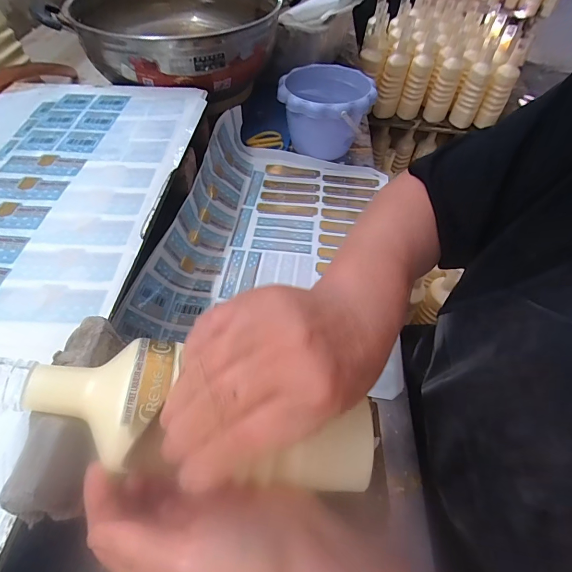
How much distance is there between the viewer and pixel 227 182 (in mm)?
563

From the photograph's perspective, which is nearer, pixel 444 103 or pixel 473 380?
pixel 473 380

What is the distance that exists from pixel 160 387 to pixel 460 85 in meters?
1.418

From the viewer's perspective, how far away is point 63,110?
486 millimetres

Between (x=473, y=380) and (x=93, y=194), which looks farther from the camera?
(x=93, y=194)

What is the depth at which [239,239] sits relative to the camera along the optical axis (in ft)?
1.722

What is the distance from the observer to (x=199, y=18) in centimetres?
64.9

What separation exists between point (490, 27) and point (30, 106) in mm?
1479

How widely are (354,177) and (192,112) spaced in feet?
0.928

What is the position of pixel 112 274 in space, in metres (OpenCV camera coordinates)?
(-0.152, -0.010, 0.318)

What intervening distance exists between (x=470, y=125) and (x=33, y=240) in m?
1.363

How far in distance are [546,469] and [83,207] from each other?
0.433 m

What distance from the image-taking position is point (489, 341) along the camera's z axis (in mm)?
262

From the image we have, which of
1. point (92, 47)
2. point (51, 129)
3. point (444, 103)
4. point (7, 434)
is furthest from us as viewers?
point (444, 103)

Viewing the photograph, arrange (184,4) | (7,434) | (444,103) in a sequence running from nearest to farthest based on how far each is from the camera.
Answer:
1. (7,434)
2. (184,4)
3. (444,103)

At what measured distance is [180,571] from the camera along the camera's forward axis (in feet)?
0.588

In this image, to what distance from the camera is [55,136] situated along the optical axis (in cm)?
44.7

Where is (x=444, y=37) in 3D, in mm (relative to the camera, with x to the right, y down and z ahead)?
(540, -848, 1244)

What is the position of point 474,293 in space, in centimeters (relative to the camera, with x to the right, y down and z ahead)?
(14.5, 0.6, 28.5)

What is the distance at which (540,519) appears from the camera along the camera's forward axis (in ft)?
0.716

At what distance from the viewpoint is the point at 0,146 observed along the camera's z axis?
17.29 inches

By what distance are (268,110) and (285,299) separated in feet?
2.120
